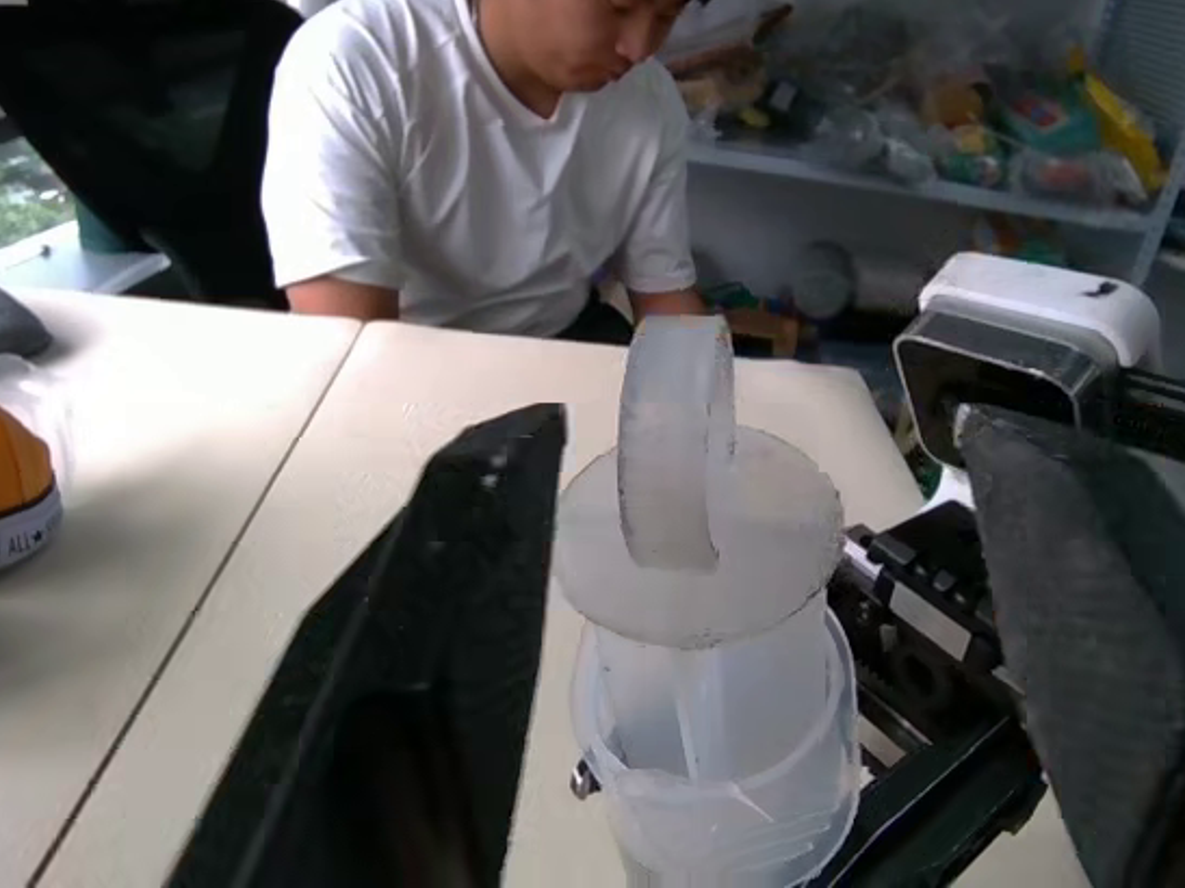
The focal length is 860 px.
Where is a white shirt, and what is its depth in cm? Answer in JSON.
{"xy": [495, 131], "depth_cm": 85.1}
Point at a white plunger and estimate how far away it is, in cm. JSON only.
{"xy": [674, 447], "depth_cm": 9.3}
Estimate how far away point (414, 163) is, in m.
0.822
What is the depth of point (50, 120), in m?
0.976
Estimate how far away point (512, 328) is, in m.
0.982
